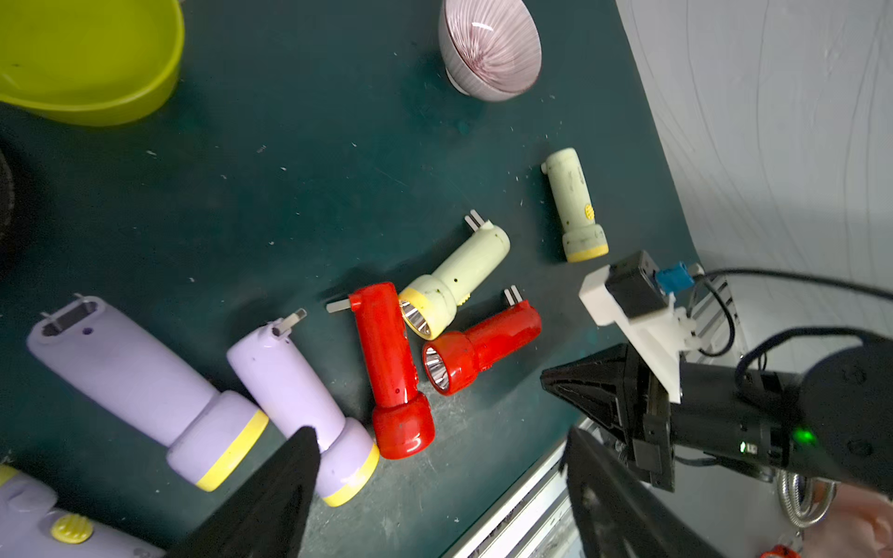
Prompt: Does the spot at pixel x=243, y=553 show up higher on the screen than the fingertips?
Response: No.

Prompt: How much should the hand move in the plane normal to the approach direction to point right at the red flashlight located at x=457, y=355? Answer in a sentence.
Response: To center the red flashlight located at x=457, y=355 on the tool axis, the gripper moves 1.3 centimeters right and 8.4 centimeters down.

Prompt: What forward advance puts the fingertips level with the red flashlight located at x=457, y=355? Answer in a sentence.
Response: The red flashlight located at x=457, y=355 lies ahead of the gripper tips, along the gripper axis, by 13.3 centimeters.

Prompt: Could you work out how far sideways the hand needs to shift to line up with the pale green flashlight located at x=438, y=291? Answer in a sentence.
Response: In the left-right direction, the pale green flashlight located at x=438, y=291 is displaced from the claw by 0.2 centimeters left.

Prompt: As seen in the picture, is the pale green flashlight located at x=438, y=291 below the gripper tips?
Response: No.

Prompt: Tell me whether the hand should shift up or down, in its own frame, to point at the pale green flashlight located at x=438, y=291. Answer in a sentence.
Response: In the tool frame, pointing straight at the pale green flashlight located at x=438, y=291 requires the gripper to move down.

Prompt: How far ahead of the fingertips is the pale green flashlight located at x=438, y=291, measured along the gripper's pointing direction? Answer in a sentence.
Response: Along the gripper's pointing direction, the pale green flashlight located at x=438, y=291 lies ahead of the fingertips by 15.4 centimeters.

